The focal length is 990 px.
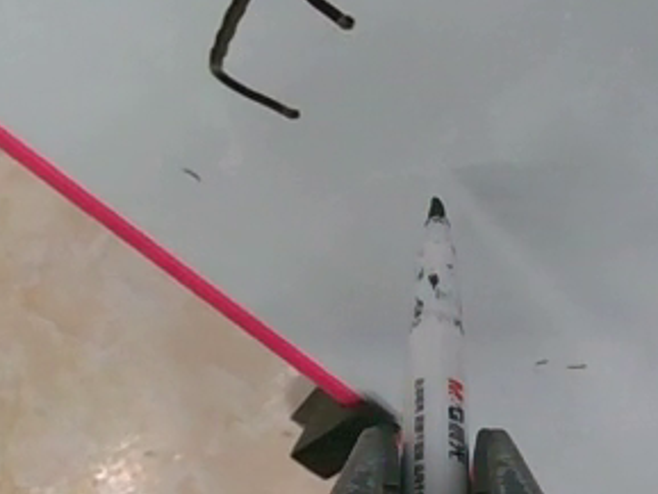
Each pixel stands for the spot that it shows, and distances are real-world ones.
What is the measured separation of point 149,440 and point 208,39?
0.442 feet

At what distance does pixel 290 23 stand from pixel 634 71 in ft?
0.205

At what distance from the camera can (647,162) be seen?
0.166 meters

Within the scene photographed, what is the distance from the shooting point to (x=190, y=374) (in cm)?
28.4

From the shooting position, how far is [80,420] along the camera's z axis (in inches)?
11.19

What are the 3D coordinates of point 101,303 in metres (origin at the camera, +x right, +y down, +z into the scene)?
(-0.061, 0.016, 0.280)

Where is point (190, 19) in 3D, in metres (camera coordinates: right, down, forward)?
(-0.025, -0.042, 0.193)

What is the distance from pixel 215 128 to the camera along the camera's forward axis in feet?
0.691

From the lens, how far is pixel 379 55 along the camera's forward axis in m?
0.178

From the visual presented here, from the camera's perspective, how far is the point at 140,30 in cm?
20.1

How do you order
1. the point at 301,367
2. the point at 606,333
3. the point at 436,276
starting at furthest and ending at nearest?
the point at 301,367 > the point at 606,333 > the point at 436,276

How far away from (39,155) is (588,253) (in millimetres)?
131

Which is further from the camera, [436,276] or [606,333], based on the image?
[606,333]

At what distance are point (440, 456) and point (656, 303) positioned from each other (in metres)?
0.086

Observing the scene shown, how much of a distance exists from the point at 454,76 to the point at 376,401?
0.352 feet

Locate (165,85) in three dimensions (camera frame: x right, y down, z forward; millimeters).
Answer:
(-32, -32, 208)

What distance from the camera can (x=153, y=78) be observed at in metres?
0.208

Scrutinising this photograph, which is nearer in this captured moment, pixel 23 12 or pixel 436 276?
pixel 436 276

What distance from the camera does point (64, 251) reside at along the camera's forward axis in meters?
0.277

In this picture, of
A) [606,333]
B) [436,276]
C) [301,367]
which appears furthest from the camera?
[301,367]

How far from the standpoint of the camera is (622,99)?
0.160 meters

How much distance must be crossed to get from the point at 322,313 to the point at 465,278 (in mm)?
43

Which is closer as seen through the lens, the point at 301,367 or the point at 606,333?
the point at 606,333
